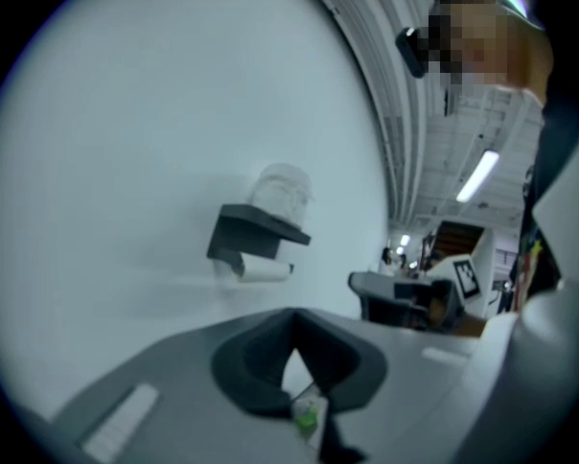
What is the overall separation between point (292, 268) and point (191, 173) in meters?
0.248

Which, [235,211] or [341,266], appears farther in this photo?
[341,266]

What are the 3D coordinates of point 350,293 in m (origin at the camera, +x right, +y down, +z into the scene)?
(0.490, 0.499, 1.054)

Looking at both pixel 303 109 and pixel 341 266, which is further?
pixel 341 266

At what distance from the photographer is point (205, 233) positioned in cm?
22.2

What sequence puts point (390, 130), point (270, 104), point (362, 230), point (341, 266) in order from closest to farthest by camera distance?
point (270, 104), point (341, 266), point (362, 230), point (390, 130)

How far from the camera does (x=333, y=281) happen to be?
0.698 meters

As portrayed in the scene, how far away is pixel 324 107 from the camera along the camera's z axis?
44.6cm

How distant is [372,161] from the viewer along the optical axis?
3.642 feet

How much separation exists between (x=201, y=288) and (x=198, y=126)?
0.272 metres

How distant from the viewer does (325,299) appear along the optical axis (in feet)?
2.145

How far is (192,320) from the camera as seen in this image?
209 mm

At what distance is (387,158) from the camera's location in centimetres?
152.2

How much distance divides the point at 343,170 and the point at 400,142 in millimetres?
1424

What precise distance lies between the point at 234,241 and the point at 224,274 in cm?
6.7

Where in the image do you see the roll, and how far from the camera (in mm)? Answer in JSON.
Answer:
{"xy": [264, 268], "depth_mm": 208}

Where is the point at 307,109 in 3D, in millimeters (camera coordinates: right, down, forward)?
(53, -383, 374)

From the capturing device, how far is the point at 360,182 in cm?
86.6
